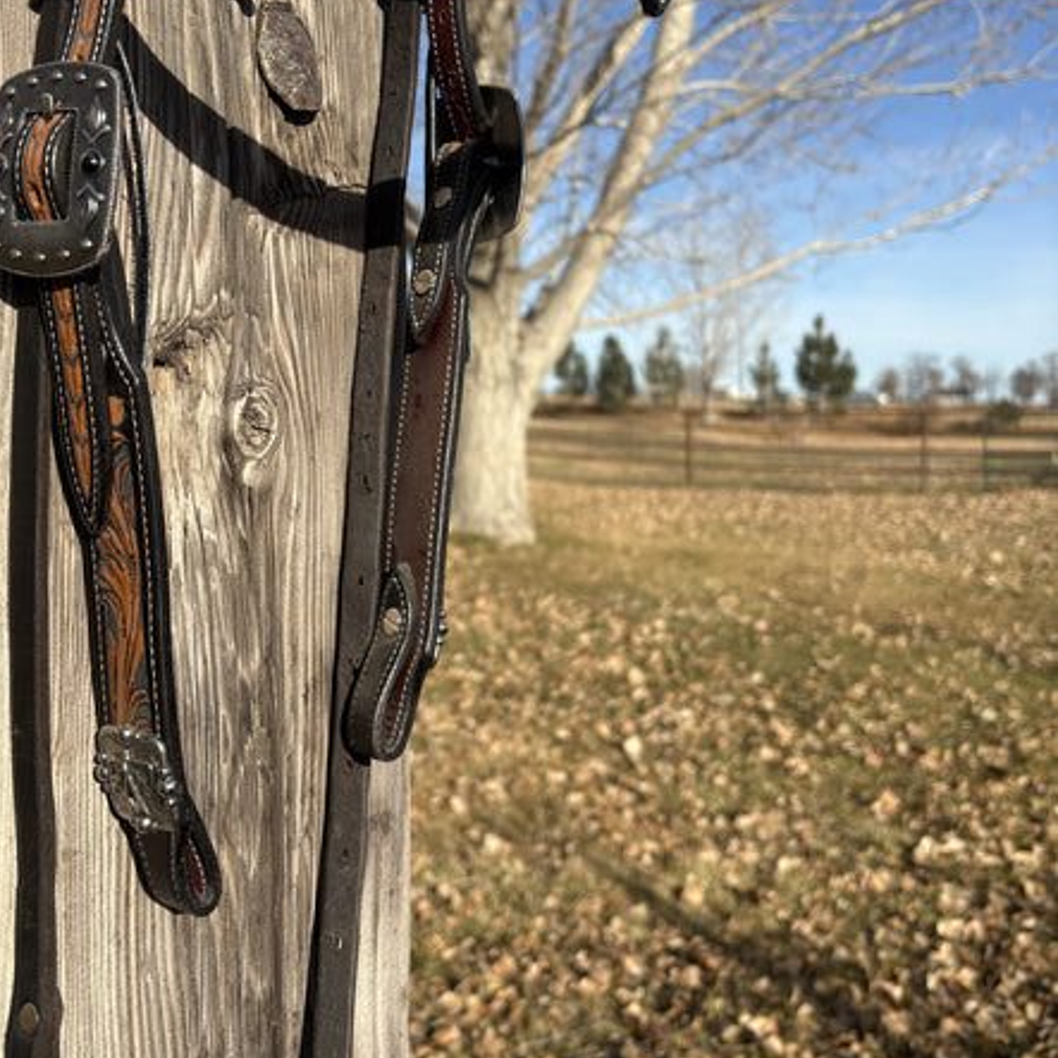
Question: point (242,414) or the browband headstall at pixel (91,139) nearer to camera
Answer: browband headstall at pixel (91,139)

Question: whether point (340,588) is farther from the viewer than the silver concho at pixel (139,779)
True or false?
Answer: true

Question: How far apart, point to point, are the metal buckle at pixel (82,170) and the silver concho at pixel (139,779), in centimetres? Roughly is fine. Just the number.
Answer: 20

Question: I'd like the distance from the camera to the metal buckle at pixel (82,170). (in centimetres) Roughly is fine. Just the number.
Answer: 48

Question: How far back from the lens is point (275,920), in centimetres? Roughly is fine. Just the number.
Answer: 58

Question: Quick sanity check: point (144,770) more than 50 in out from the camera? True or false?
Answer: false

